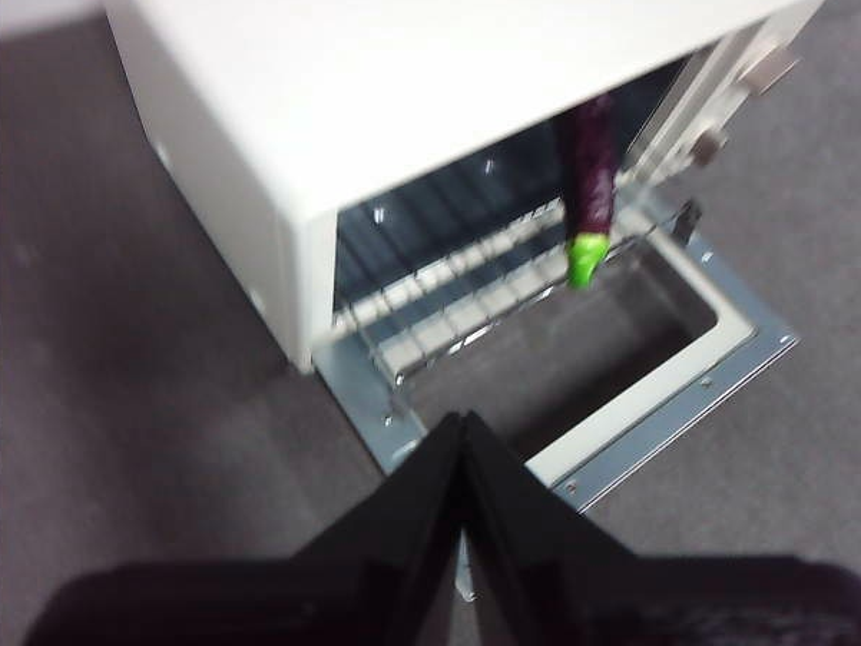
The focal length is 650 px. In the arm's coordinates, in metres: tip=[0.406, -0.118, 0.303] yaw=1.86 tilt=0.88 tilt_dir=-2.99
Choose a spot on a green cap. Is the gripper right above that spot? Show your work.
Green cap: at (588, 248)
Spot straight below the gripper: (380, 601)
Offset right in the image ~ 0.108 m
Offset up in the image ~ 0.186 m
Image right, in the arm's axes = (cos(yaw), sin(yaw)) = (cos(1.86), sin(1.86)) = (-0.285, 0.958)
Image up, in the arm's axes = (-sin(yaw), cos(yaw)) = (-0.958, -0.285)
Move = offset right * image right + offset up * image up = 0.108 * (-0.285, 0.958) + 0.186 * (-0.958, -0.285) = (-0.209, 0.050) m
Goal = tip + move = (0.406, -0.118) + (-0.209, 0.050) = (0.197, -0.068) m
Length of the move = sqrt((-0.209)**2 + 0.050**2) = 0.215 m
Lined up (within 0.02 m)? 0.215 >= 0.02, so no
